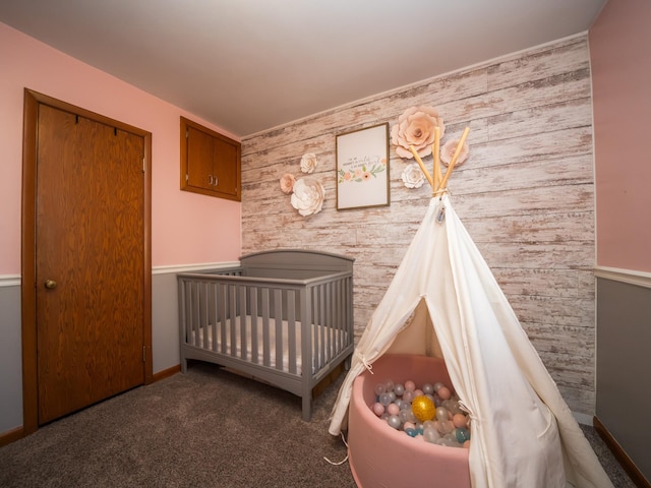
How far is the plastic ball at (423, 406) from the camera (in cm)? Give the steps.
Edges: (423, 394), (423, 422)
Actual span ≈ 15.4 cm
Span in the image = 422 - 394 = 28 px
Focal length ≈ 240 px
Distance = focal length * actual span / span in the image = 240 * 15.4 / 28 = 132.0 cm
